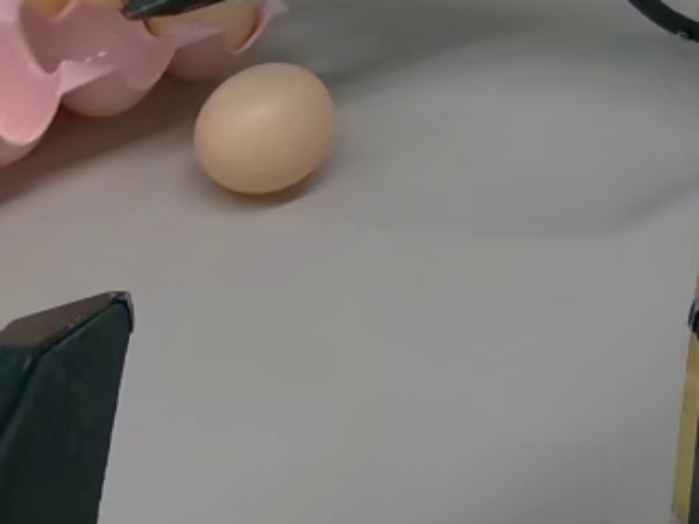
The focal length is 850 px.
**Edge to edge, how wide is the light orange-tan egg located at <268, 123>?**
about 4.3 cm

